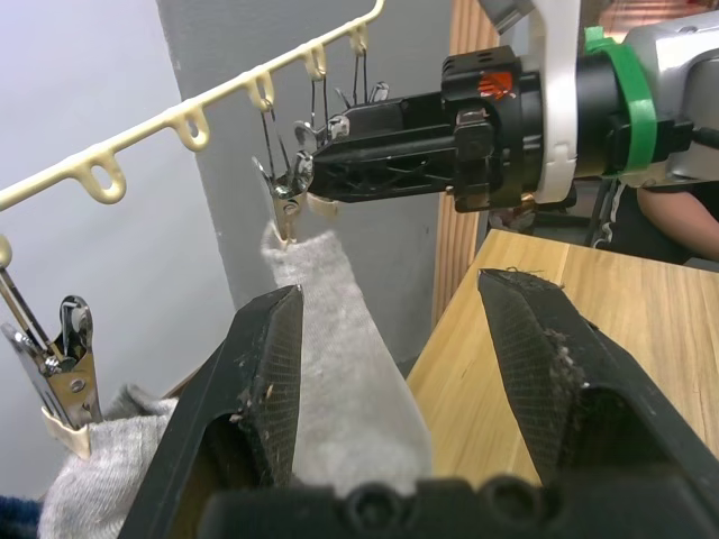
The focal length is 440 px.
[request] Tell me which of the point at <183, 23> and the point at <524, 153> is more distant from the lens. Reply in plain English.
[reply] As for the point at <183, 23> and the point at <524, 153>, the farther away is the point at <183, 23>.
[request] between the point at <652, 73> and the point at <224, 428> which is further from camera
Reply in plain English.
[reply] In terms of distance to the camera, between the point at <652, 73> and the point at <224, 428> the larger belongs to the point at <652, 73>.
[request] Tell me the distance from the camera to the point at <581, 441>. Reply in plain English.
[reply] Relative to the camera, the point at <581, 441> sits at a depth of 66 mm.
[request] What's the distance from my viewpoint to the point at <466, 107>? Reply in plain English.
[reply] Along the camera's viewing axis, the point at <466, 107> is 156 mm out.
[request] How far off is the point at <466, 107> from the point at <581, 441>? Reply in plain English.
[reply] The distance from the point at <581, 441> to the point at <466, 107> is 122 mm.
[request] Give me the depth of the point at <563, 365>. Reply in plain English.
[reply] The estimated depth of the point at <563, 365> from the camera is 66 mm.
